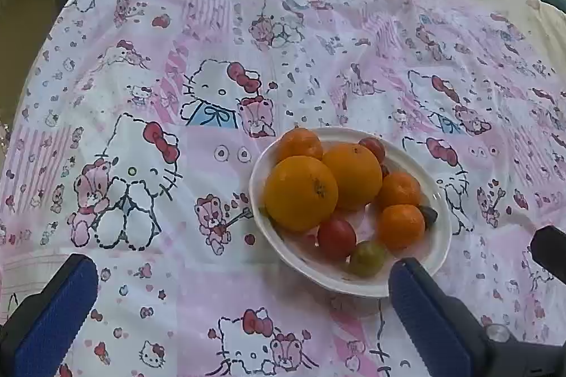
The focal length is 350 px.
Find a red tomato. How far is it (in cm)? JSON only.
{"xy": [335, 234], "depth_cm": 26.9}
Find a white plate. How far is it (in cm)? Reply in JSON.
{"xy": [438, 241], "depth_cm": 27.6}
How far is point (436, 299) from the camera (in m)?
0.077
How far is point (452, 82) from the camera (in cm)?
47.7
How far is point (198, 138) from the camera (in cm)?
34.0
